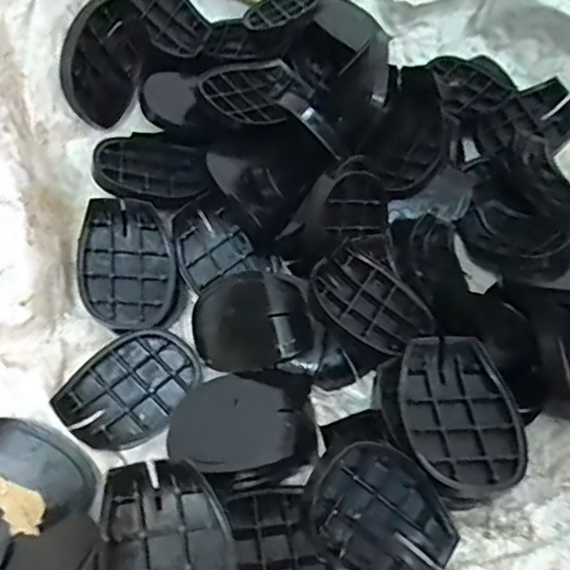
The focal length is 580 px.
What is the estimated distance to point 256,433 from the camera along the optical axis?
18.86 inches

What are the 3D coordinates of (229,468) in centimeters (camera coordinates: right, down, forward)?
(-4.5, 14.9, 46.7)

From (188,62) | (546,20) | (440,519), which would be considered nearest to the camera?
(440,519)

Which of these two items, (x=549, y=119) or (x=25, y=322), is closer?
(x=25, y=322)

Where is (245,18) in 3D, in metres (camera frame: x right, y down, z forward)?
(-0.049, -0.329, 0.713)

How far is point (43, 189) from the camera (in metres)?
0.562

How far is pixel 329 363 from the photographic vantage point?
53.6 cm

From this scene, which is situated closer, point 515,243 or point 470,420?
point 470,420

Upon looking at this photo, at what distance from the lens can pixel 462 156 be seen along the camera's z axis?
0.709 meters

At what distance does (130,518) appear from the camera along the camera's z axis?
1.314ft

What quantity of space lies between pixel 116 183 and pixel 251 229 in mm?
138

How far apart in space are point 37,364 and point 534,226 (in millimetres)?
514

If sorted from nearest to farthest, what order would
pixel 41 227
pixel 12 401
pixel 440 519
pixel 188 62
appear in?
pixel 440 519
pixel 12 401
pixel 41 227
pixel 188 62

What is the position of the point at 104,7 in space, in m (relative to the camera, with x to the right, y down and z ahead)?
(-0.191, -0.295, 0.613)

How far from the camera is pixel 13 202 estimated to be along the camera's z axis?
0.513m

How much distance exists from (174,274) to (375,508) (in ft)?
0.916

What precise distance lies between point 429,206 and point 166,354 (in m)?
0.324

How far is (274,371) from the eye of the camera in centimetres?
52.2

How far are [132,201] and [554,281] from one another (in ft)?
1.337

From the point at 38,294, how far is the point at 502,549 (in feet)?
1.462

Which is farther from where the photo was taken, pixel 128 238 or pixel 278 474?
pixel 128 238

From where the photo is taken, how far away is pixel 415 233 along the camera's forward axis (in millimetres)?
597

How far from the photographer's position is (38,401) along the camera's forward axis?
48.8 centimetres
